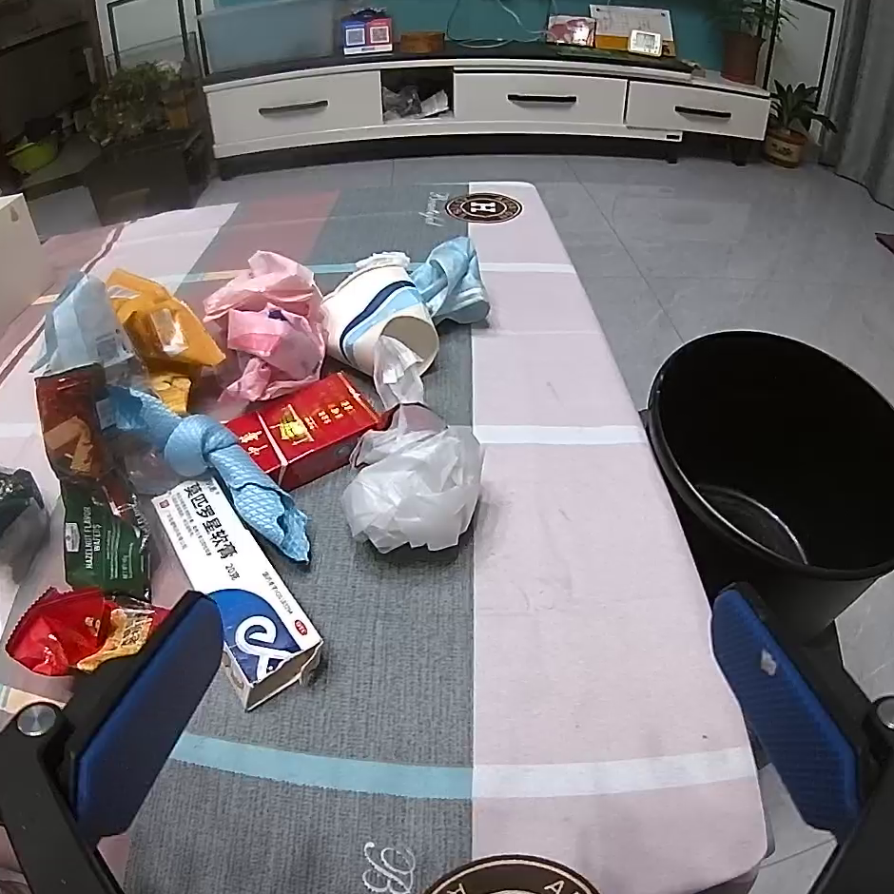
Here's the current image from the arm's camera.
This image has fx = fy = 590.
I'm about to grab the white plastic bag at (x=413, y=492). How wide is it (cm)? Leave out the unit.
5.9
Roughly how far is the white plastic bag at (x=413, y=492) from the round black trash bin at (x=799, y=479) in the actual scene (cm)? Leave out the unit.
38.3
